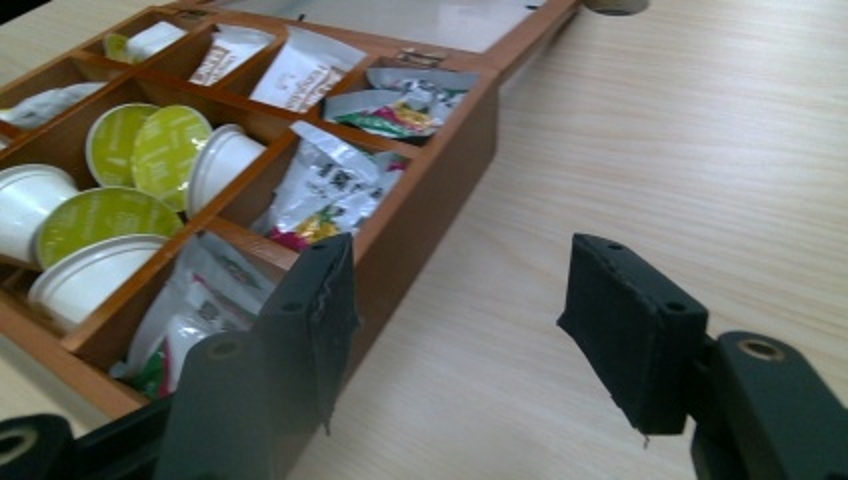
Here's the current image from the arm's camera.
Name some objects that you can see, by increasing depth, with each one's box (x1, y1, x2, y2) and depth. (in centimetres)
- white creamer cup: [28, 234, 168, 332]; 15.7 cm
- brown wooden box: [0, 0, 578, 418]; 16.7 cm
- white creamer cup: [186, 124, 264, 216]; 19.5 cm
- white paper packet: [0, 82, 104, 130]; 22.9 cm
- white paper packet: [250, 26, 366, 112]; 23.9 cm
- white paper packet: [190, 24, 274, 86]; 27.1 cm
- white paper packet: [126, 22, 186, 64]; 27.5 cm

